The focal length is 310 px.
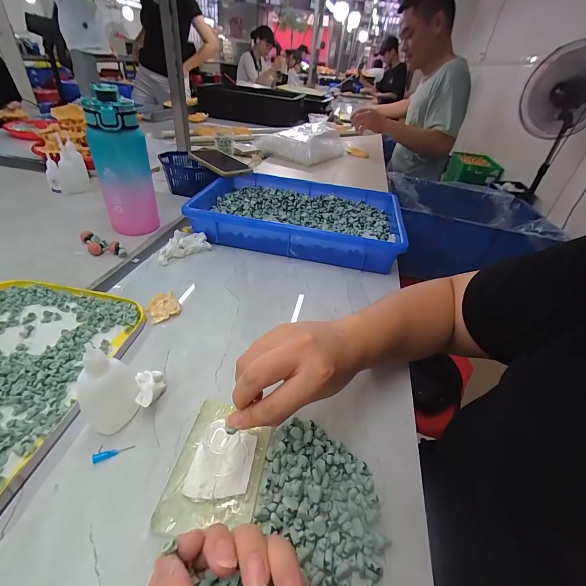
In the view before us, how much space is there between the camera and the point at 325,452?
0.263 m

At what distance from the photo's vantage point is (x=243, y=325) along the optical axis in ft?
1.285

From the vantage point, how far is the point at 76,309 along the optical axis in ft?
1.229

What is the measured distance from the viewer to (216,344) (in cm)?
36.3

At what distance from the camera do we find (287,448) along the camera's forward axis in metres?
0.266

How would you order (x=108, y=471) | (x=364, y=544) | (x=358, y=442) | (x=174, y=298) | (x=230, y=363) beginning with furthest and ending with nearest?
1. (x=174, y=298)
2. (x=230, y=363)
3. (x=358, y=442)
4. (x=108, y=471)
5. (x=364, y=544)

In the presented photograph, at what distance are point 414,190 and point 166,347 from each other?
1.138 meters

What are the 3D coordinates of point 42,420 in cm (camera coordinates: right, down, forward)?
(-21.5, 10.9, 26.4)

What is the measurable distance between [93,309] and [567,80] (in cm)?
266.8

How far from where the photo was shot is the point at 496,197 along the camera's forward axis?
4.064 feet

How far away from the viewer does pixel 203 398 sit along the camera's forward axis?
299mm

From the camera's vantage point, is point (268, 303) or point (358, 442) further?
point (268, 303)

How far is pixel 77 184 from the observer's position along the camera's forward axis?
2.201ft

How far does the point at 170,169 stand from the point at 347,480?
0.669 metres

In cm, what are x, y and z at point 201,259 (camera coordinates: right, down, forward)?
(-14.8, -5.4, 49.9)

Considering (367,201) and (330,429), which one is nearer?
(330,429)

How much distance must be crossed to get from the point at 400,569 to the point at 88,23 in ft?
2.925

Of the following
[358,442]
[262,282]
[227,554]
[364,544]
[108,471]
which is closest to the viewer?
[227,554]

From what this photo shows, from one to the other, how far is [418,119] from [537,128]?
4.482ft

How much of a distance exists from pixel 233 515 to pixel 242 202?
0.532 m

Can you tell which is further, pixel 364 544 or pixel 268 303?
pixel 268 303

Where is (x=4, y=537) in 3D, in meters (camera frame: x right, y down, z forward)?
(-0.195, 0.165, 0.208)

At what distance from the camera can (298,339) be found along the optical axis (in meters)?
0.225
